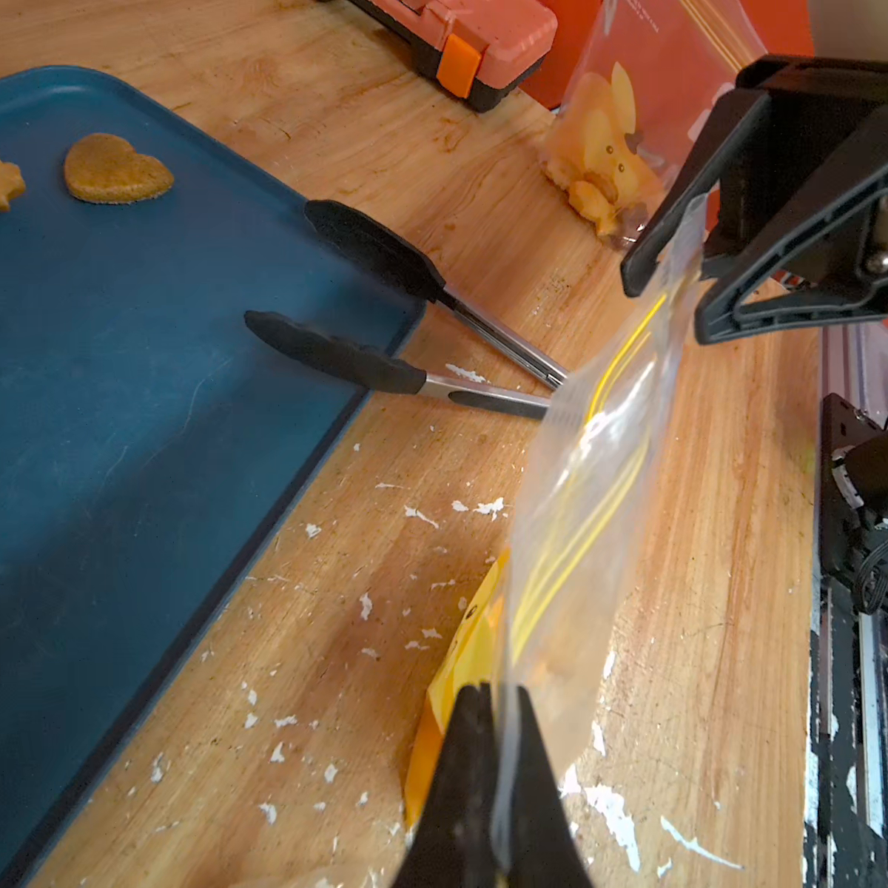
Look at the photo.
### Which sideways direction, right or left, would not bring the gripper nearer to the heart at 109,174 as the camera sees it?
Right.

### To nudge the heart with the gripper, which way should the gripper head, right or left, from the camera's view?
Left.

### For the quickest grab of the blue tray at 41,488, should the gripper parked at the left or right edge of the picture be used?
Left.

